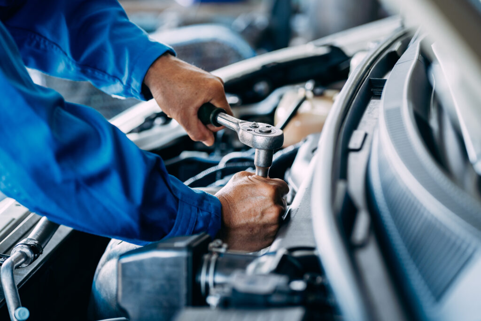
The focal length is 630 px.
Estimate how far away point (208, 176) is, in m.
1.20
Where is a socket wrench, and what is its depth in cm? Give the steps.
Position in the image: (247, 135)
Edges: (202, 105), (273, 152)
Apparent span = sqrt((273 - 202)^2 + (152 - 105)^2) = 85 px
Physical span ≈ 13.0 cm
Depth = focal length * physical span / apparent span = 630 * 13.0 / 85 = 96.4 cm
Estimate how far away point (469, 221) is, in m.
0.69
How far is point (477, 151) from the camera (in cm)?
78.2
